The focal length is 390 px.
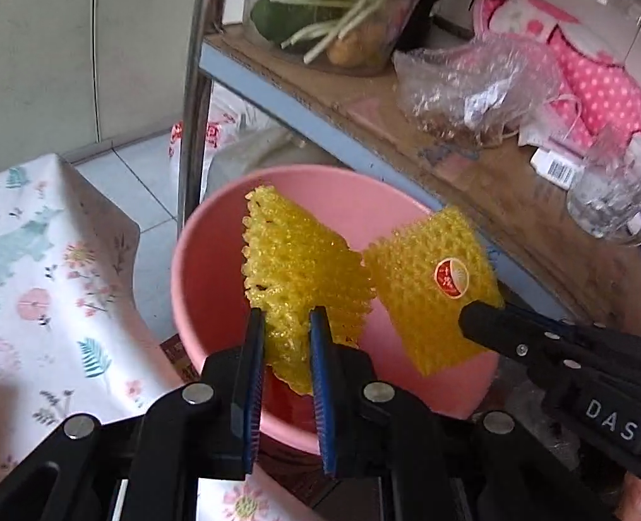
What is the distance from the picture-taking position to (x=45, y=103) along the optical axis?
26.59 inches

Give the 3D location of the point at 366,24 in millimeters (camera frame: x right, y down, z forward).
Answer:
(53, -244, 352)

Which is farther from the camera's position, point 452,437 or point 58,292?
point 58,292

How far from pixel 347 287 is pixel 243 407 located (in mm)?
78

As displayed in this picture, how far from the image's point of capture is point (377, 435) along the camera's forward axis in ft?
0.237

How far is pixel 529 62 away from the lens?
0.262 metres

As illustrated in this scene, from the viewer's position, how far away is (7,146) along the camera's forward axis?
656 millimetres

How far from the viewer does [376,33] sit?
36.9 cm

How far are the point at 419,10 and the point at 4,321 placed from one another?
553 millimetres

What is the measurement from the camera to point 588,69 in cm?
38.1

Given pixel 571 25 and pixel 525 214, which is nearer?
pixel 525 214

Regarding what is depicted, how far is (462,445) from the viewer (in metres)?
0.069

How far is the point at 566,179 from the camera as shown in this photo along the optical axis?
0.352 meters

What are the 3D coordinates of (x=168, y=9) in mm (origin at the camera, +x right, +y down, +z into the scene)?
(-362, -607, 752)

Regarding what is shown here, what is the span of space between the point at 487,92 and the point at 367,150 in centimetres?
12.0

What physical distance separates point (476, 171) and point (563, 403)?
0.264 meters

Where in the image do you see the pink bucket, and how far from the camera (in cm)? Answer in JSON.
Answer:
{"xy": [216, 247], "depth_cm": 26.2}

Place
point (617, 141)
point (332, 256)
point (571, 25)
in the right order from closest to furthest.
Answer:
point (332, 256) < point (617, 141) < point (571, 25)
